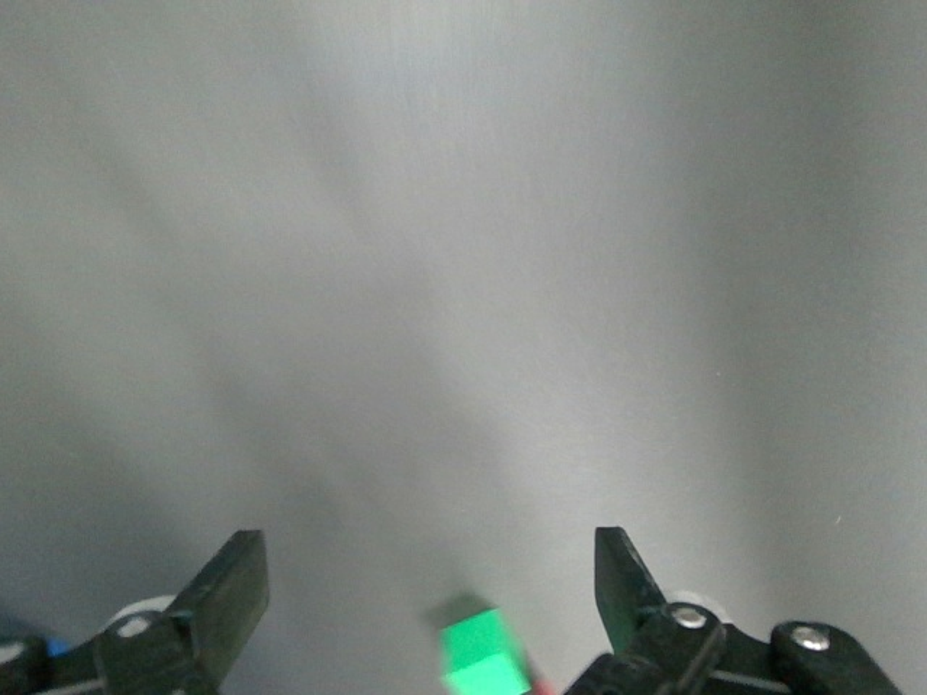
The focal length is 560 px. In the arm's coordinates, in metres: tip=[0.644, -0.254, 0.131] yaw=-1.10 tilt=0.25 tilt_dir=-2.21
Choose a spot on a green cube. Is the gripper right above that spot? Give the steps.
Green cube: at (484, 655)
Where the gripper would land: (418, 390)
Gap right in the picture ≈ 0.030 m
Gap up in the picture ≈ -0.155 m
Picture right, in the arm's axes = (cos(yaw), sin(yaw)) = (cos(-1.10), sin(-1.10)) = (0.454, -0.891)
Picture up, in the arm's axes = (-sin(yaw), cos(yaw)) = (0.891, 0.454)
Move = gap right * picture right + gap up * picture up = 0.030 * (0.454, -0.891) + (-0.155) * (0.891, 0.454) = (-0.124, -0.097) m
New position = tip + move = (0.644, -0.254) + (-0.124, -0.097) = (0.520, -0.351) m
Length of the move = sqrt((-0.124)^2 + (-0.097)^2) = 0.157 m
Lined up (within 0.02 m)? 0.157 >= 0.02, so no
